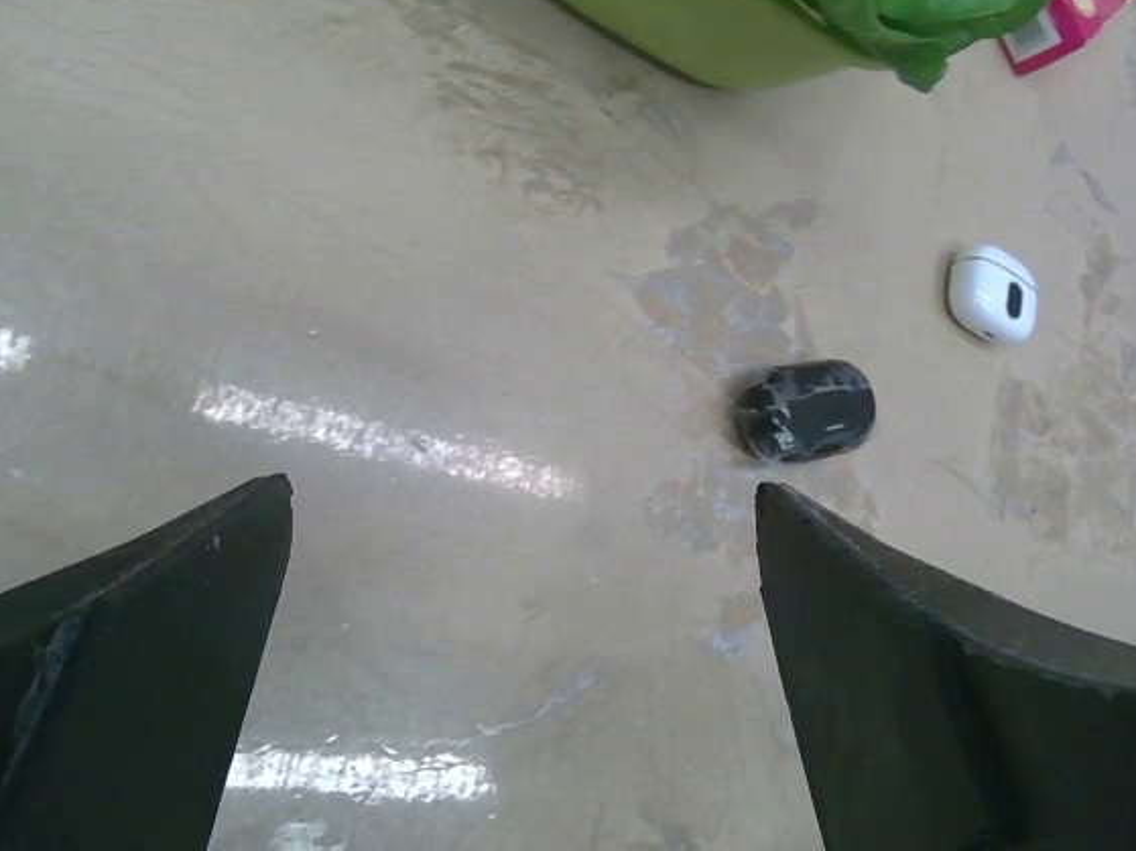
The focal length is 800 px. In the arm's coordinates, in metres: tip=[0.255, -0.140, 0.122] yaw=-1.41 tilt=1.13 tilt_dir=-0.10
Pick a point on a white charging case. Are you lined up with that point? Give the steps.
White charging case: pixel (990, 287)
Where the gripper would land, going straight down: (357, 519)
Offset right in the image ~ 0.297 m
Offset up in the image ~ 0.116 m
Image right, in the arm's axes = (cos(yaw), sin(yaw)) = (cos(-1.41), sin(-1.41)) = (0.160, -0.987)
Image up, in the arm's axes = (-sin(yaw), cos(yaw)) = (0.987, 0.160)
Move = offset right * image right + offset up * image up = 0.297 * (0.160, -0.987) + 0.116 * (0.987, 0.160) = (0.162, -0.275) m
Goal = tip + move = (0.255, -0.140) + (0.162, -0.275) = (0.417, -0.415) m
Distance to move = sqrt(0.162**2 + (-0.275)**2) = 0.319 m
Lined up (within 0.02 m)? 0.319 >= 0.02, so no
